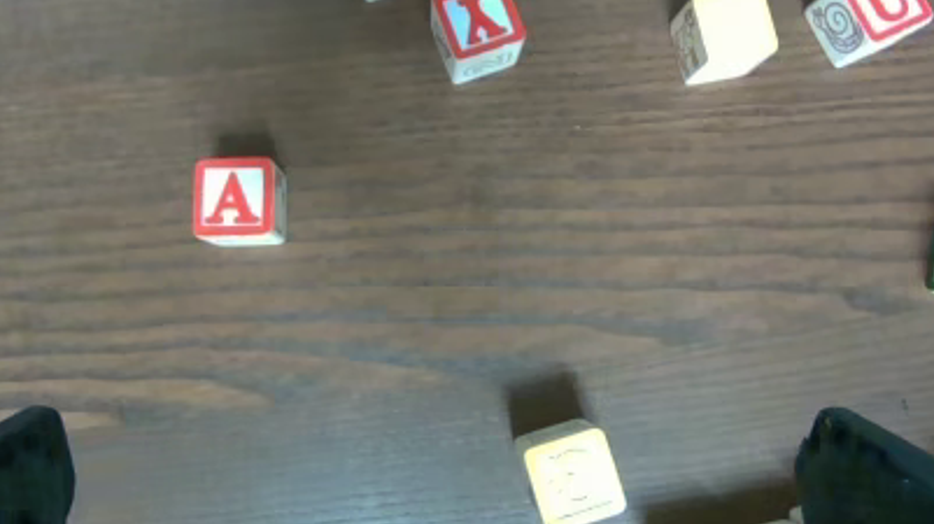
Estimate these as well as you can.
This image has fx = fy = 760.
estimated width of the yellow-faced cube seen at <567, 450> (inches)	1.2
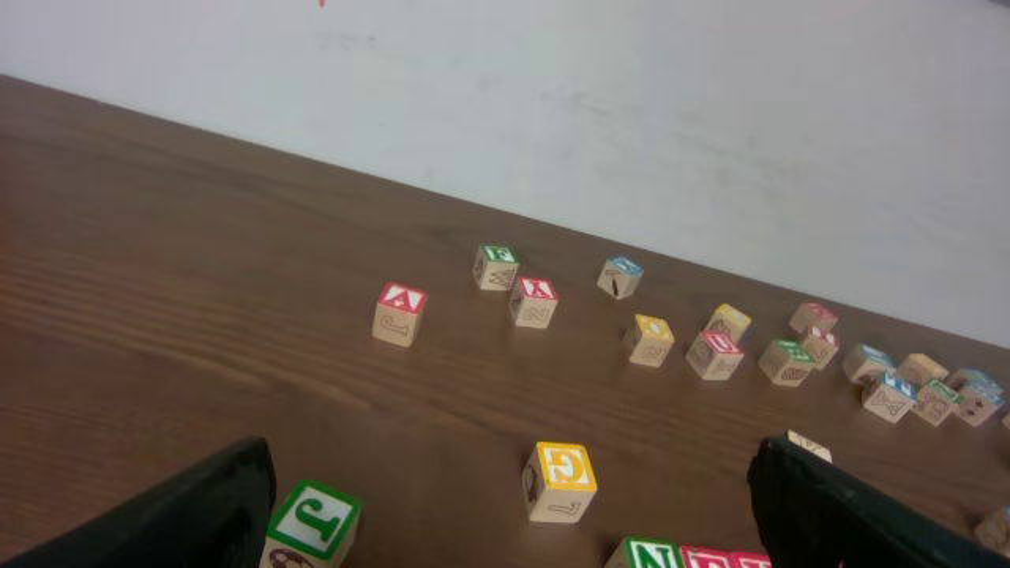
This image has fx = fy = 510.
estimated width of the cube seen at <559, 480> (inches)	1.6
